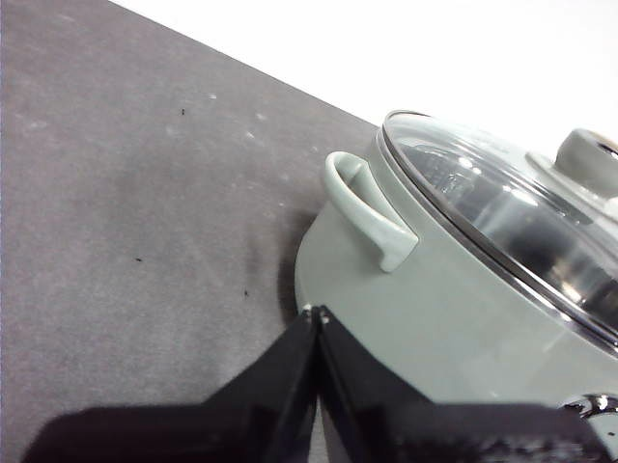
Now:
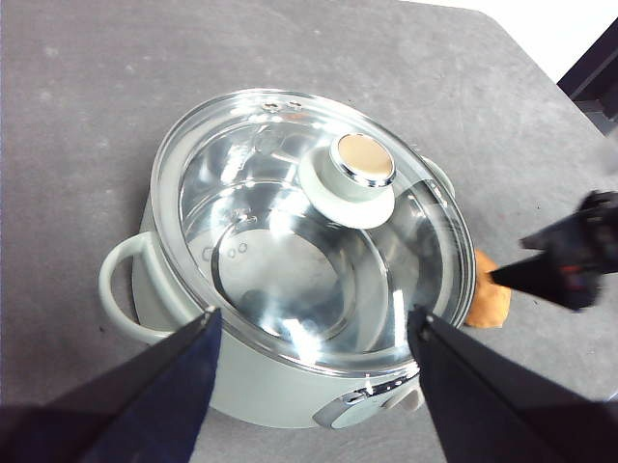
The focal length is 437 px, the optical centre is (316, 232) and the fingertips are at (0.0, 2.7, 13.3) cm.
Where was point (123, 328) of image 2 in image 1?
[355, 214]
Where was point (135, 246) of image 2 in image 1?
[351, 166]
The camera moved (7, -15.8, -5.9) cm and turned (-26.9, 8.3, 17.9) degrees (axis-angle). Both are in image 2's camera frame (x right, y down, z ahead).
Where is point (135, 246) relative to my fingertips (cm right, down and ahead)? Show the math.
Same point in image 1: (351, 166)
Lens distortion: small
Without the rotation = (351, 166) rotated by (26.9, -8.3, -17.9) degrees = (224, -76)
Disparity in y = -76 − 246 = -322 px
Pixels from centre = -76 − 232 = -308 px
Depth = (focal length × move down − pixels from centre × move ahead) ÷ disparity = (437 × (-15.8) − (-308) × (-5.9)) ÷ (-322) = (-6904.6 − 1817.2) ÷ (-322) = -8721.8 ÷ (-322) = 27.1 cm
Right of the camera = (x − centre x) × depth ÷ focal length = (135 − 316) × 27.1 ÷ 437 = -11.2 cm
Down from the camera = (y − centre y) × depth ÷ focal length = (246 − 232) × 27.1 ÷ 437 = 0.9 cm
Offset = (right, down, depth) − fingertips = (-11.2, 0.9, 27.1) − (0.0, 2.7, 13.3) = (-11.2, -1.8, 13.8) cm
Would the fingertips close on that exact spot? no
